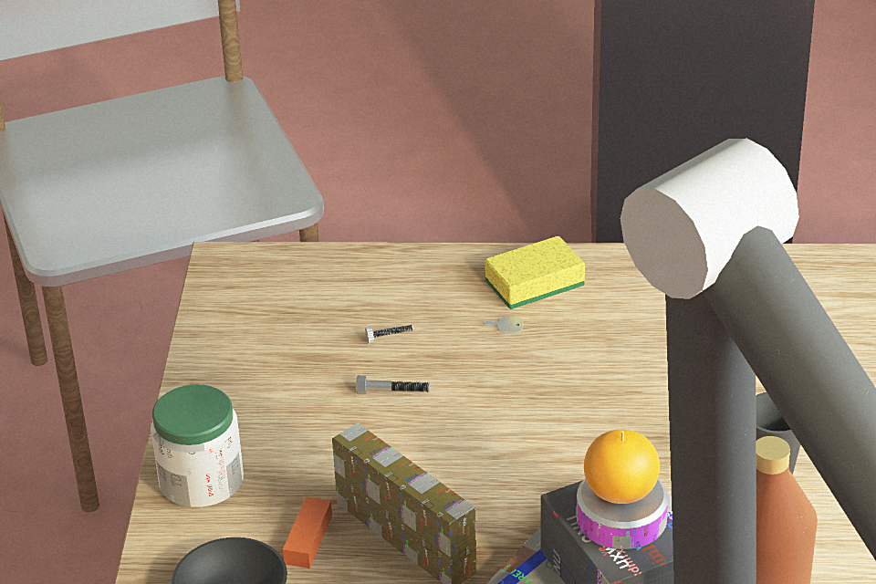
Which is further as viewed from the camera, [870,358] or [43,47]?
[43,47]

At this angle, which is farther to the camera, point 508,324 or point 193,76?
point 193,76

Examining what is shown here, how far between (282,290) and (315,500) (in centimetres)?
38.7

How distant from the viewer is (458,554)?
2.031 metres

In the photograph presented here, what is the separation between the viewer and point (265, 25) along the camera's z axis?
4.349 m

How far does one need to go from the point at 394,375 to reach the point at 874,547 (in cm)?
99.1

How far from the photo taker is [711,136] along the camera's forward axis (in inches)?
128.39

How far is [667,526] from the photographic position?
1958mm

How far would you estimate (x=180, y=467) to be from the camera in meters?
2.118

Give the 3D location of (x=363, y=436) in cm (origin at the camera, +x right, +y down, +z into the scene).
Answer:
(-7.5, 14.6, 210.0)

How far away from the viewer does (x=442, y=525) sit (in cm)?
200.8

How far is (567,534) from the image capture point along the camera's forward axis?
1.963 metres

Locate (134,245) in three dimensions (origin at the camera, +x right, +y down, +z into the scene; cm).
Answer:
(-42.9, -6.5, 295.4)

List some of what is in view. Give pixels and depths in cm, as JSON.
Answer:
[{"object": "bolt", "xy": [385, 331], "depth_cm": 236.0}, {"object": "sponge", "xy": [535, 272], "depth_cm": 240.7}]

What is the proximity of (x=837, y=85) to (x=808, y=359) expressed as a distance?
9.163ft

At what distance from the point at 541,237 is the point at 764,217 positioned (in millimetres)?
2299

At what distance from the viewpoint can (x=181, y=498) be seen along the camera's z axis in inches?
84.47

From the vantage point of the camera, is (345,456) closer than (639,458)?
No
